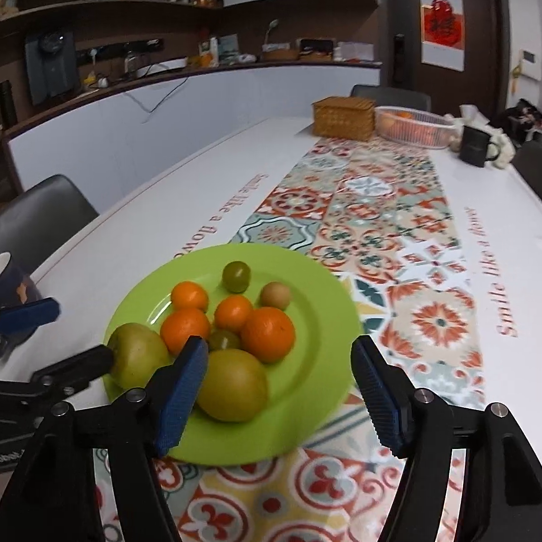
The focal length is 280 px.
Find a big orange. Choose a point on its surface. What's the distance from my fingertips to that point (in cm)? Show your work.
Where the fingertips would meet: at (281, 342), depth ≈ 12.9 cm
Big orange: at (269, 332), depth ≈ 18.8 cm
Ahead = object depth - fingertip depth = 18.8 - 12.9 = 5.9 cm
Right of the fingertips ≈ -0.8 cm
Down from the fingertips ≈ 0.9 cm
Total distance = sqrt(ahead^2 + right^2 + down^2) = sqrt(5.9^2 + (-0.8)^2 + 0.9^2) = 6.0 cm
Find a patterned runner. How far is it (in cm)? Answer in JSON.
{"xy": [367, 209], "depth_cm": 38.3}
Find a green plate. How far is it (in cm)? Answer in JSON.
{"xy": [309, 383], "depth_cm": 18.1}
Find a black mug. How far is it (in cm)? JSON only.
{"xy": [475, 141], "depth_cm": 52.3}
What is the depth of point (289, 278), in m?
0.262
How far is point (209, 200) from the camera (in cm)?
43.5
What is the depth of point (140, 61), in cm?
108.5
